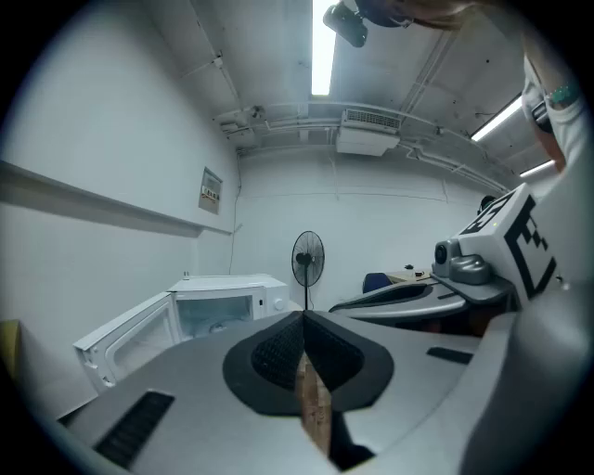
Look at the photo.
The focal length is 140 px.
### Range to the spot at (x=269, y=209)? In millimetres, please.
2324 mm

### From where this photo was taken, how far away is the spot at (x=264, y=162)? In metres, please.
2.411 m

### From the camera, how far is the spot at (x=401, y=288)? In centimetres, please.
11.7 cm

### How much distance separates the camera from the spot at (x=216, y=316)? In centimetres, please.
63.2 cm

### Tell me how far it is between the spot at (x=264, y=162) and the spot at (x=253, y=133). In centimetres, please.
58.2 cm

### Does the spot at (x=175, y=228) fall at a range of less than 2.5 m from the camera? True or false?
true

